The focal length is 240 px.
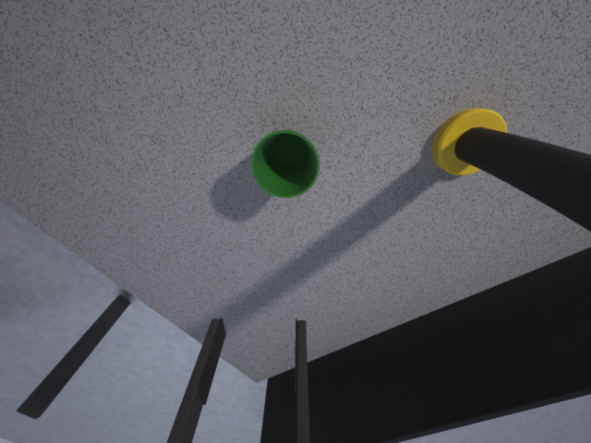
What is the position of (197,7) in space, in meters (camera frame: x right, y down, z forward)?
(-0.116, -0.253, 0.286)

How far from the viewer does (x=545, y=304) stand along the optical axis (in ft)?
1.505

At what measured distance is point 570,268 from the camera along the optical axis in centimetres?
47.6

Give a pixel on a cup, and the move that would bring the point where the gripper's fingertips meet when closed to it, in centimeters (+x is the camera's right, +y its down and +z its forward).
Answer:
[285,163], offset (0.1, -13.5, 26.2)

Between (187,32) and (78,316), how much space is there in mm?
2096

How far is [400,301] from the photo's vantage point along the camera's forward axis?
50.8cm

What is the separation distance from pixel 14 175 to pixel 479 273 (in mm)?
835

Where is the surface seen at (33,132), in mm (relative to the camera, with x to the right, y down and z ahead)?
(-388, -132, 359)

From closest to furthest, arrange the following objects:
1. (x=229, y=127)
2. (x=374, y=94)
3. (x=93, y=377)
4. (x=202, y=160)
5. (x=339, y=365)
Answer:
(x=374, y=94) < (x=229, y=127) < (x=202, y=160) < (x=339, y=365) < (x=93, y=377)

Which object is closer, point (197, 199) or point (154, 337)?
point (197, 199)

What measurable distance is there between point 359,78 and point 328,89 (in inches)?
1.66

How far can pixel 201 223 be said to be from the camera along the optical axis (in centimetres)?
42.8

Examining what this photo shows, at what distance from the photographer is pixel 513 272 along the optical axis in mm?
465

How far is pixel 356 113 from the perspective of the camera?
33.7 cm

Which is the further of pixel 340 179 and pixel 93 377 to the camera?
pixel 93 377

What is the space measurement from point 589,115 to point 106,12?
2.100 feet

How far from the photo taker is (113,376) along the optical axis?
1990 mm

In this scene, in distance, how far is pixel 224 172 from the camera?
1.253 ft
